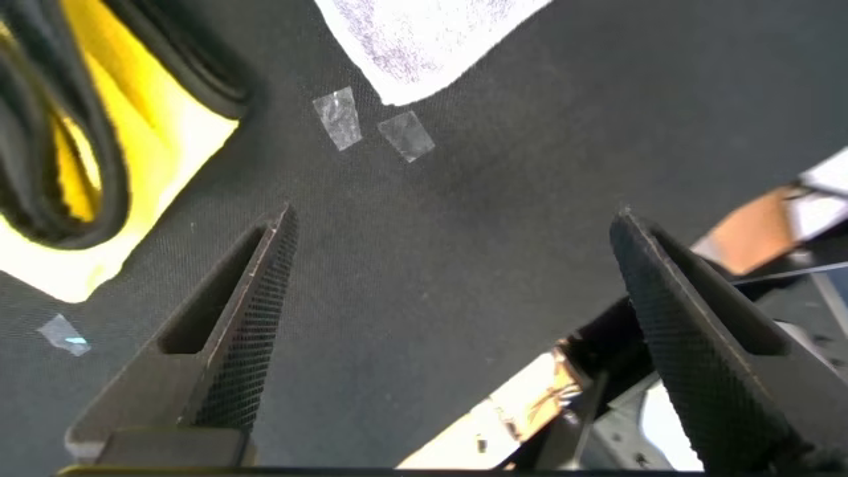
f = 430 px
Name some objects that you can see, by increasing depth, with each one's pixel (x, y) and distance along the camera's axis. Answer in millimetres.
yellow and black bag: [109, 109], 147 mm
white cloth: [410, 51], 202 mm
clear tape piece: [337, 111], 222 mm
clear tape piece: [404, 131], 231 mm
clear tape piece: [58, 331], 245 mm

